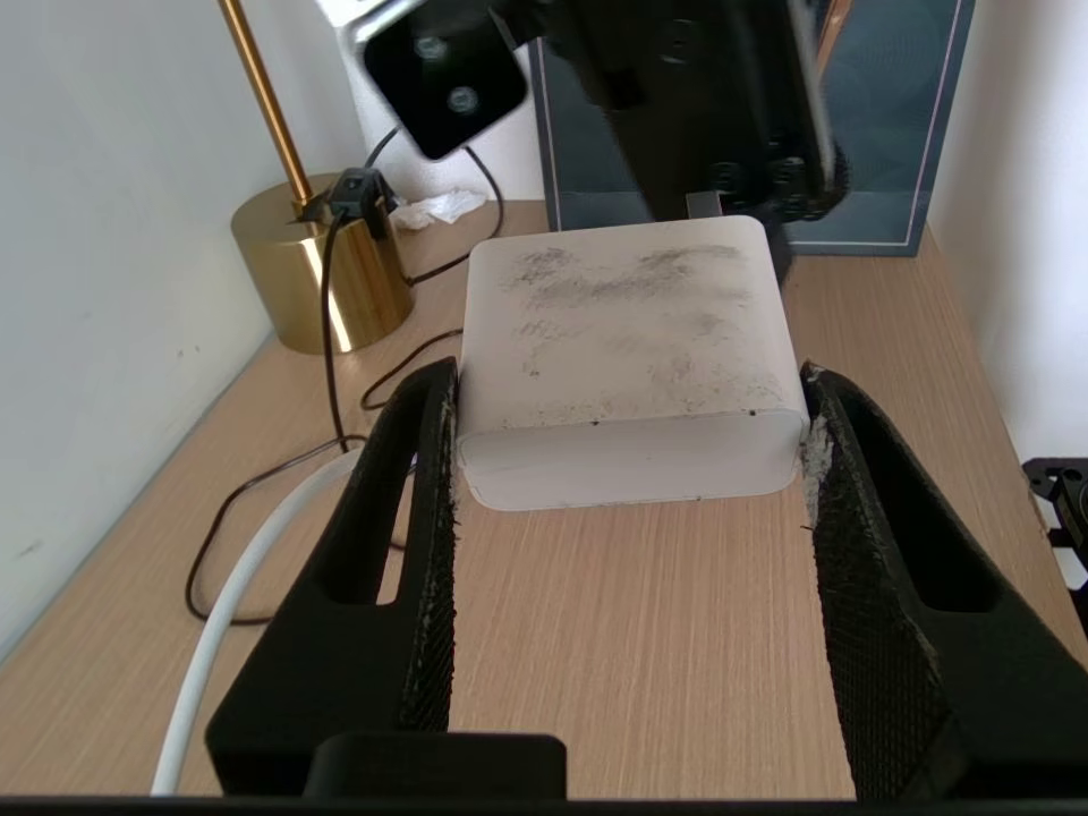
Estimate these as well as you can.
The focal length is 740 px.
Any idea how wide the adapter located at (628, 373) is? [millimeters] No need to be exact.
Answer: About 56 mm.
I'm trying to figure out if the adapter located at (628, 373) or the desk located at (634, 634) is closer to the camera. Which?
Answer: Should be the adapter.
